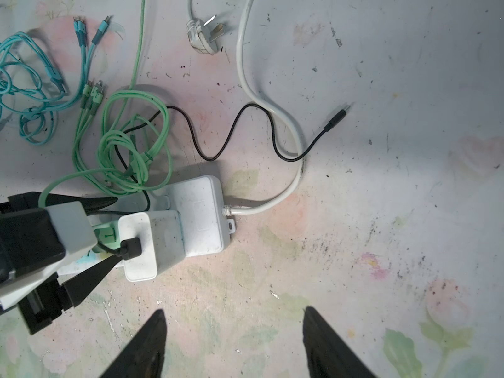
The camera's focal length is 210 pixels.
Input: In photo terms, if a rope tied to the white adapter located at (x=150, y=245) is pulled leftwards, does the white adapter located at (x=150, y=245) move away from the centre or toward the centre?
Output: Away from the centre.
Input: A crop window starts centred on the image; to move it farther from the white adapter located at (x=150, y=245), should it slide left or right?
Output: Right.
